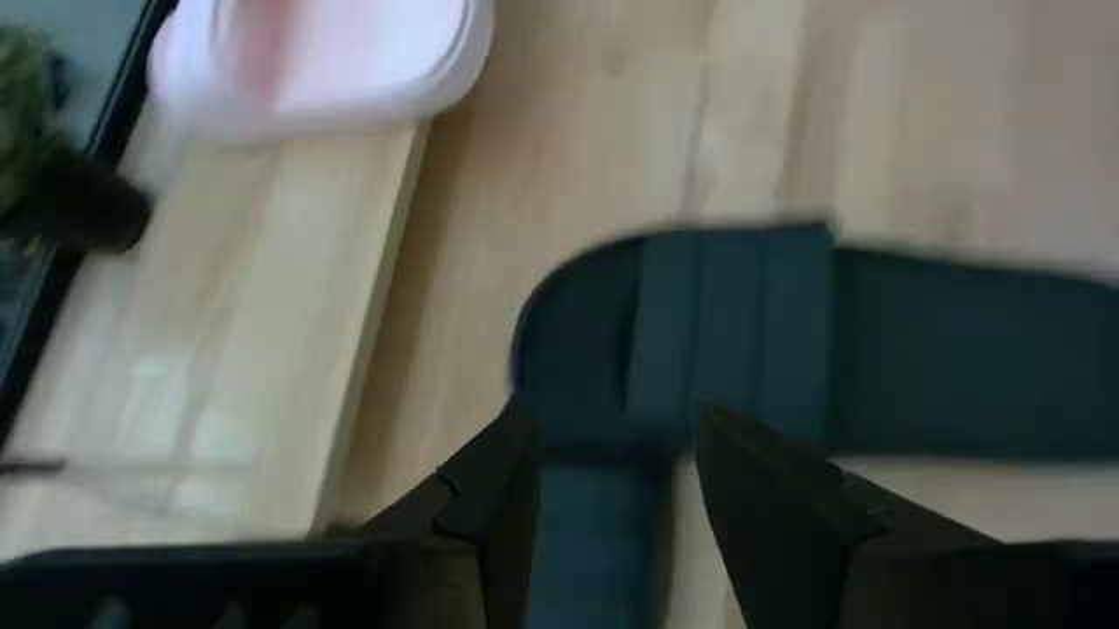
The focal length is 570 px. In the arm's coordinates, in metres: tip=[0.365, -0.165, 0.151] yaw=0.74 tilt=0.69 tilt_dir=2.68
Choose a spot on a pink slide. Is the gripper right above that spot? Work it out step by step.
Pink slide: pixel (270, 69)
Going straight down, the gripper lands at: (675, 448)
Offset right in the picture ≈ -0.219 m
Offset up in the picture ≈ 0.219 m
Picture right, in the arm's axes = (cos(yaw), sin(yaw)) = (cos(0.74), sin(0.74)) = (0.738, 0.674)
Picture up, in the arm's axes = (-sin(yaw), cos(yaw)) = (-0.674, 0.738)
Move = offset right · picture right + offset up · picture up = -0.219 · (0.738, 0.674) + 0.219 · (-0.674, 0.738) = (-0.309, 0.014) m
New position = tip + move = (0.365, -0.165) + (-0.309, 0.014) = (0.056, -0.151) m
Distance to move = √((-0.309)² + 0.014²) = 0.309 m
Lined up (within 0.02 m)? 0.309 ≥ 0.02, so no
